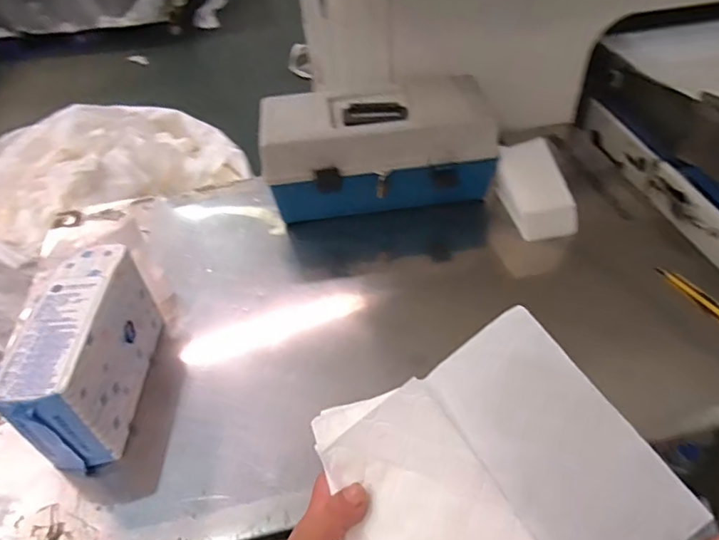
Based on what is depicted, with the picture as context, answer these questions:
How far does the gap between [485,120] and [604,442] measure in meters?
0.66

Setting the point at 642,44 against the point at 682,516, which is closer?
the point at 682,516

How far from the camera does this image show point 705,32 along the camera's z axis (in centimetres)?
112.1

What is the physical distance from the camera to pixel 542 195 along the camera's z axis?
84.0 cm

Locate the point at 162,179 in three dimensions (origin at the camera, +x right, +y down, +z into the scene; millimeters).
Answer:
(-611, -280, 1586)

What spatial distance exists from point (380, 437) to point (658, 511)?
16.0 cm

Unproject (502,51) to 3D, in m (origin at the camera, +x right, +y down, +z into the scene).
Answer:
(0.288, -0.439, 1.022)

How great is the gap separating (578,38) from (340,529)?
104.4 centimetres

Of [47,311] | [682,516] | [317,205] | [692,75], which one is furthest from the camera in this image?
[692,75]

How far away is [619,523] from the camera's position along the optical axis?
273 millimetres

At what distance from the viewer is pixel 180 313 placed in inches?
32.57

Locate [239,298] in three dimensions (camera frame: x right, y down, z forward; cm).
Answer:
(-20.1, 4.7, 85.2)

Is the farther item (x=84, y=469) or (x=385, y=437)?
(x=84, y=469)

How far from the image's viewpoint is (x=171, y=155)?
5.212ft

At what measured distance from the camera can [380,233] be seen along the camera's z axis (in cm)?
96.9

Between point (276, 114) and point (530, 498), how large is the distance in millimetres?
769

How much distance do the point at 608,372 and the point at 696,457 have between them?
694 millimetres

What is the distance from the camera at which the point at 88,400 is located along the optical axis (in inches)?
22.77

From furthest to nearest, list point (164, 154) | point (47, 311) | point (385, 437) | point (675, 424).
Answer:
point (164, 154) > point (675, 424) > point (47, 311) > point (385, 437)

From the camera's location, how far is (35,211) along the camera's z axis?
1.51 meters

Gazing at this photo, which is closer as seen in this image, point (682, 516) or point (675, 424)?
point (682, 516)

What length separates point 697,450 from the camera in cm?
121.7

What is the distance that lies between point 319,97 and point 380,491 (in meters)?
0.77
